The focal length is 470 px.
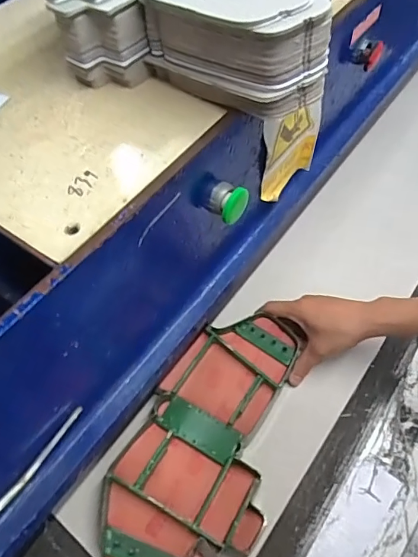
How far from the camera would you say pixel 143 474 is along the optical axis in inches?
20.52

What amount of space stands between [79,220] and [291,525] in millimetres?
397

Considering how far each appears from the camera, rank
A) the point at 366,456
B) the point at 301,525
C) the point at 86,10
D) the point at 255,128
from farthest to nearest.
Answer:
the point at 366,456 > the point at 301,525 > the point at 255,128 > the point at 86,10

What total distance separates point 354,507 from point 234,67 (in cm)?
48.8

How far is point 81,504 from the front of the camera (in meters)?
0.542

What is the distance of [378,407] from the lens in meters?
0.588

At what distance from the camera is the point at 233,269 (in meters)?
0.577

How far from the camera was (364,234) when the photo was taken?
98.5 cm

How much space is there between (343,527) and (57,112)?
54.1 cm

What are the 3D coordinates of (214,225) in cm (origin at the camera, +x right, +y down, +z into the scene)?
(0.6, -5.9, 50.3)

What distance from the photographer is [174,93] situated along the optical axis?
0.464 m

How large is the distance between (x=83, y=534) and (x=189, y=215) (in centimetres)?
36.6

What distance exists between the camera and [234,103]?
0.419 meters

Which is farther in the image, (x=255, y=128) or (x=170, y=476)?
(x=170, y=476)

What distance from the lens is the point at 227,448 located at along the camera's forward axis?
1.801 ft

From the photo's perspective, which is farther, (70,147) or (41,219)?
(70,147)

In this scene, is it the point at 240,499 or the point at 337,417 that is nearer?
the point at 240,499

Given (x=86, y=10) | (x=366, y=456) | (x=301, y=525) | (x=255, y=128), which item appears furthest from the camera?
(x=366, y=456)

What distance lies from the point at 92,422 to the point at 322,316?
28.4cm

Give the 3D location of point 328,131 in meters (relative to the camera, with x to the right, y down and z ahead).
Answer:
(0.168, -0.208, 0.647)

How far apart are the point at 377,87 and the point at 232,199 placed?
44.3cm

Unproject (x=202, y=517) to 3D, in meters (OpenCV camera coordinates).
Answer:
(-0.007, 0.246, 0.505)

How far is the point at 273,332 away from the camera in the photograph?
2.014 feet
